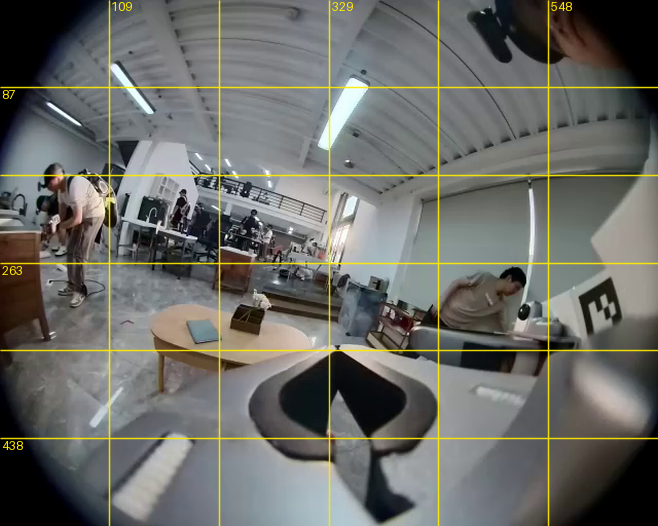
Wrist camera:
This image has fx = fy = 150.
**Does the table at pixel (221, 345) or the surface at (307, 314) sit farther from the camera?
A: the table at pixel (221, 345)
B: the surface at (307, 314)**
B

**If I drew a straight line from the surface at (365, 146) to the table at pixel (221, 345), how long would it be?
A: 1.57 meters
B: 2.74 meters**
B

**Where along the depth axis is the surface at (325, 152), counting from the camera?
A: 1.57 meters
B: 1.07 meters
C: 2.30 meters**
C

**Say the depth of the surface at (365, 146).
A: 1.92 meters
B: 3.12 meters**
A

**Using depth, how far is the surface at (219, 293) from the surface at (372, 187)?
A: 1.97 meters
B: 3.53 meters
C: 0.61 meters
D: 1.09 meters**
B

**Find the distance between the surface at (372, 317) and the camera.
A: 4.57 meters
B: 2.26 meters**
B

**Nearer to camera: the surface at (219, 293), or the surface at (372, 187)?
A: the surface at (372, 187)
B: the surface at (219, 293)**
B

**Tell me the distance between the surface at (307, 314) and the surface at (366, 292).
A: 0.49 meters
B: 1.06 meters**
B

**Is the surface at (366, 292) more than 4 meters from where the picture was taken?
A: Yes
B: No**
B

